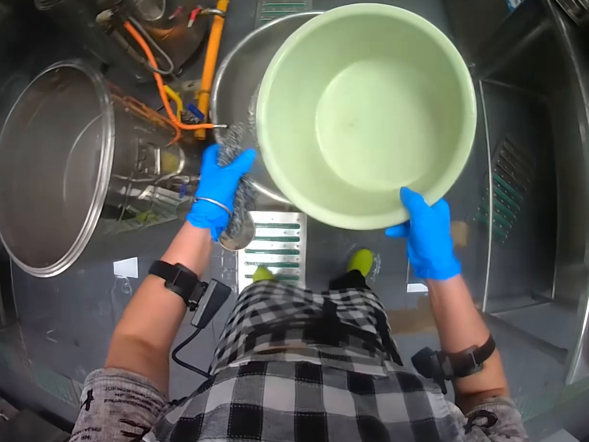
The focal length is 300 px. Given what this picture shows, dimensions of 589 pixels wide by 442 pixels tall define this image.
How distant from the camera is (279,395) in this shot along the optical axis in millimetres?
202

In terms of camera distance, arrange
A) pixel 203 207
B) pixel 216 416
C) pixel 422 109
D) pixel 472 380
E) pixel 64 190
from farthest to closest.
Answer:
1. pixel 64 190
2. pixel 422 109
3. pixel 203 207
4. pixel 472 380
5. pixel 216 416

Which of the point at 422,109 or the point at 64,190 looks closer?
the point at 422,109

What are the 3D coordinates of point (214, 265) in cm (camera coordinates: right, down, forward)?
(-34.9, 19.7, 125.5)

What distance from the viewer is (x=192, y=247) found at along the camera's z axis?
1.184 ft

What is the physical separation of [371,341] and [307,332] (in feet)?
0.354

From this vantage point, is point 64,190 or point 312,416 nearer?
point 312,416

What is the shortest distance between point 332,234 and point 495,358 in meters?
1.013

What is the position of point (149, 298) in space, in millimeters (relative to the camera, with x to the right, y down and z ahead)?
(-170, 91, 311)

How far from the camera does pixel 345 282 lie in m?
1.123

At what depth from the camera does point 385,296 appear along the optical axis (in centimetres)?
122.7

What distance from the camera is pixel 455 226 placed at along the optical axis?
1.234 meters

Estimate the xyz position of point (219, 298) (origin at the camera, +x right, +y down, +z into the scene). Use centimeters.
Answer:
(-10.0, 10.3, 37.5)

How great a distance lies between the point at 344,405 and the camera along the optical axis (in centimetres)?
20.1

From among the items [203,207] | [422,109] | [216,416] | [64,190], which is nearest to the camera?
[216,416]

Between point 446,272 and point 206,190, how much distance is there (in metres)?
0.328

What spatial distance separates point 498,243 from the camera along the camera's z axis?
4.097 feet

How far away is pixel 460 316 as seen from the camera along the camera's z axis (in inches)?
11.78

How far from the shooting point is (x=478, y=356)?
0.925ft

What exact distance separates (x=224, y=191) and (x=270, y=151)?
0.103 m

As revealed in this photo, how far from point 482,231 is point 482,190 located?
19.7 cm

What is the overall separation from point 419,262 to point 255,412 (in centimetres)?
24.5

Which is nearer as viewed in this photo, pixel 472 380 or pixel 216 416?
pixel 216 416
